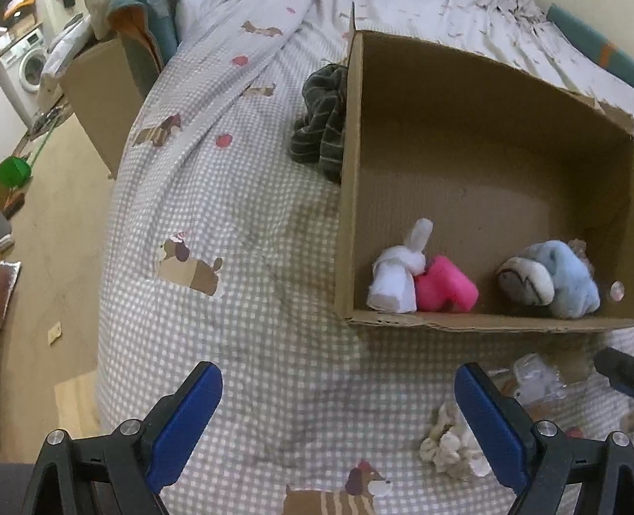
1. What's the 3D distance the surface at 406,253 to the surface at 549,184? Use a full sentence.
Measured point to point, the surface at 406,253 and the surface at 549,184 are 20.0 centimetres apart.
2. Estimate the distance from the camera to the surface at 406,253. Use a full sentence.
The estimated depth of the surface at 406,253 from the camera is 21.1 centimetres.
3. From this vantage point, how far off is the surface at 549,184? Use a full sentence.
Along the camera's viewing axis, the surface at 549,184 is 24.4 centimetres out.
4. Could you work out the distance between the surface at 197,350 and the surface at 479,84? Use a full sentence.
The distance from the surface at 197,350 to the surface at 479,84 is 29.4 centimetres.
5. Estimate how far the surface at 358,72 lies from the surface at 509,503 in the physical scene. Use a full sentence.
In the real scene, the surface at 509,503 and the surface at 358,72 are separated by 31.2 centimetres, point to point.
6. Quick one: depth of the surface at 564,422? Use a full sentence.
The surface at 564,422 appears at a camera distance of 16.3 centimetres.
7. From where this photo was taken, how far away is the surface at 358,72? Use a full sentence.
Seen from the camera, the surface at 358,72 lies at a depth of 15.1 centimetres.
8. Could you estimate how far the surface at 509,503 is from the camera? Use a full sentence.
The surface at 509,503 has a depth from the camera of 13.1 centimetres.
